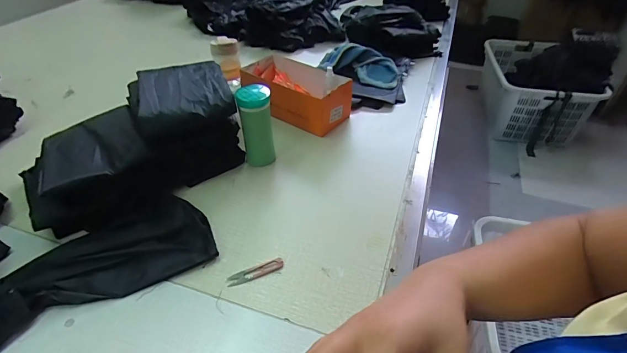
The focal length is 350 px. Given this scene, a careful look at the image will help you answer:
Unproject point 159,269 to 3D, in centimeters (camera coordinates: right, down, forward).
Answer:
(-28.1, 16.9, 64.0)

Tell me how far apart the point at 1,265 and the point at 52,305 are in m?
0.172

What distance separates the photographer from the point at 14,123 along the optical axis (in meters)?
0.992

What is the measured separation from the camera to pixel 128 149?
698 mm

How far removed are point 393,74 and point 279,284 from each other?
96.4 cm

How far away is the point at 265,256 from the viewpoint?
673 millimetres

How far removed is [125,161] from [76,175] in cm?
8.6

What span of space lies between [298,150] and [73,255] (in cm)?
54.5

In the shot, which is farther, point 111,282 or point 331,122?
point 331,122

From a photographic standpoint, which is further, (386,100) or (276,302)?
(386,100)

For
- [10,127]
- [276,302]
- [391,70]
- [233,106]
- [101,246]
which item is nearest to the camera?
[276,302]

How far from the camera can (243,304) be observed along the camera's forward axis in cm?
59.4

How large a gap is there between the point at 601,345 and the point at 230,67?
3.447 ft

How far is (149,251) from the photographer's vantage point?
660 millimetres

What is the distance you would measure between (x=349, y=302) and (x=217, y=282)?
234 millimetres

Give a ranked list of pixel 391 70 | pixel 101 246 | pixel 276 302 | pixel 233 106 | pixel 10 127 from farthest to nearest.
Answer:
pixel 391 70 → pixel 10 127 → pixel 233 106 → pixel 101 246 → pixel 276 302

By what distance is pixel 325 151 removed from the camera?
999 mm

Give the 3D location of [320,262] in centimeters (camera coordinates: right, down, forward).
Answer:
(1.3, 16.2, 65.8)

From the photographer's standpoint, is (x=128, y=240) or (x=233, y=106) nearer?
(x=128, y=240)

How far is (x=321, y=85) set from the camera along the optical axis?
3.406 ft

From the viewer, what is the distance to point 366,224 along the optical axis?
763mm

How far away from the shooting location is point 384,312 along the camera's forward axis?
24.3 cm

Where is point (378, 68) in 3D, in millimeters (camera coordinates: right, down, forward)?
(240, -400, 1304)
